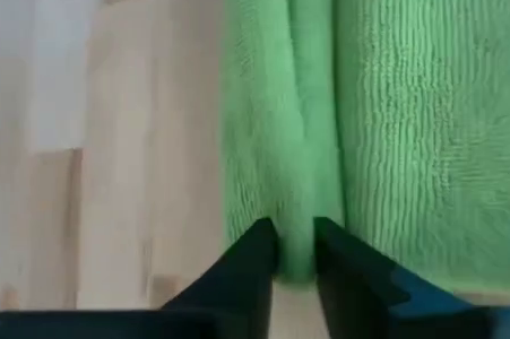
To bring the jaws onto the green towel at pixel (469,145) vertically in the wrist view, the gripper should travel 28 millimetres up.
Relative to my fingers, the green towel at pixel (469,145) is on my right.
